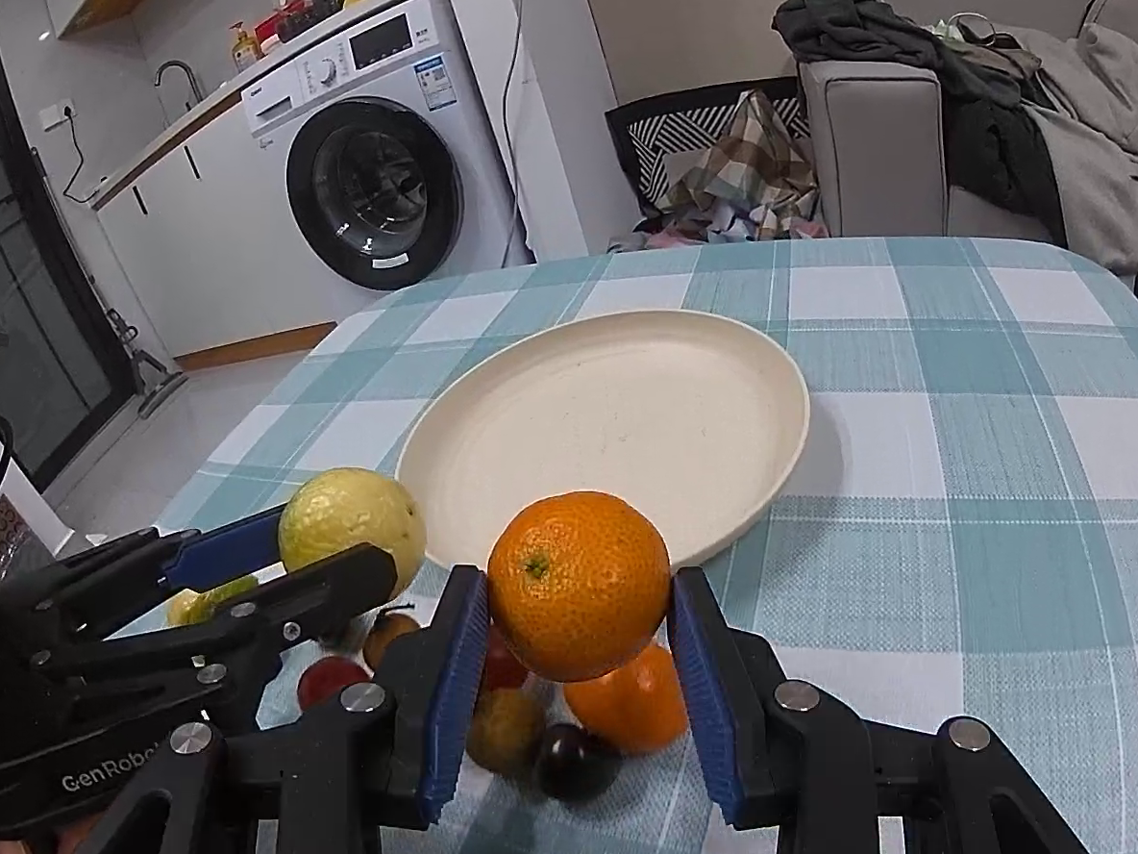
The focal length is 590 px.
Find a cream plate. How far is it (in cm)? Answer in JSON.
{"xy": [680, 413], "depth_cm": 29.0}
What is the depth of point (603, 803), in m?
0.158
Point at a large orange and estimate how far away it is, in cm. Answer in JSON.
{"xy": [578, 573], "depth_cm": 10.9}
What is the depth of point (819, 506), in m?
0.226
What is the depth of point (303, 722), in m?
0.070
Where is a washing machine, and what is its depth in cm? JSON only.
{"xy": [369, 126], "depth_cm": 106.6}
